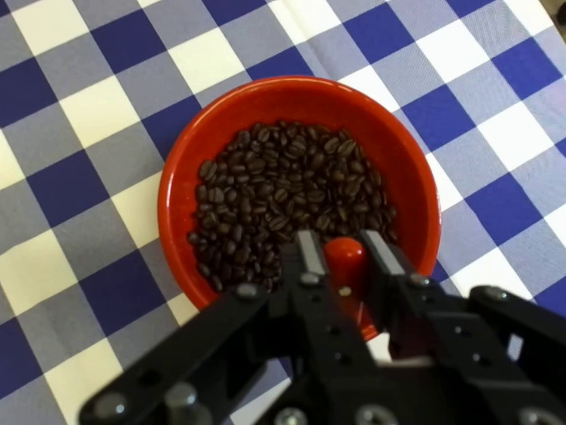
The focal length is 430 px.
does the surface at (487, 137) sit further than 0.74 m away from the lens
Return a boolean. False
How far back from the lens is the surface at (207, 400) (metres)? Depth: 0.090 m.
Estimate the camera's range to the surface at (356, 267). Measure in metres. Roughly 0.154 m.
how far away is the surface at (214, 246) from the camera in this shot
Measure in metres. It's roughly 0.275 m from the lens.
